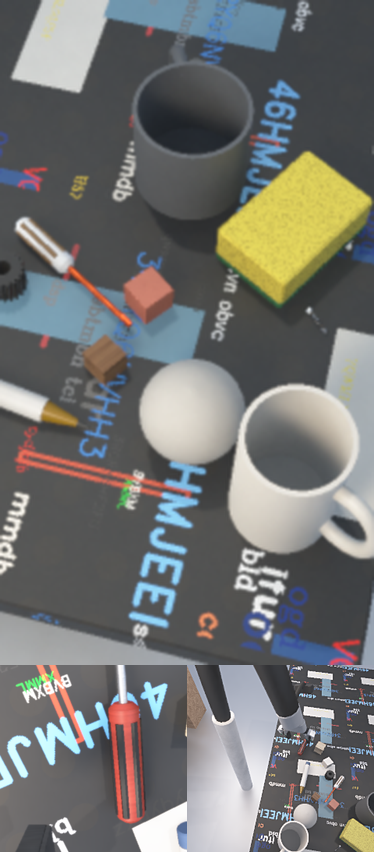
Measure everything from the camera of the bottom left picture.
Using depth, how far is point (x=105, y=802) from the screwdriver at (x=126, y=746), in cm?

4.5 cm

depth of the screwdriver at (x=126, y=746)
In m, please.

0.178 m

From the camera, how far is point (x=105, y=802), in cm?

20.6 cm

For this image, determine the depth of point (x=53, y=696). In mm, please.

177 mm

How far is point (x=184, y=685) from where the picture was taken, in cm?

19.1 cm

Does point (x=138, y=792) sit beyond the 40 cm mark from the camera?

no

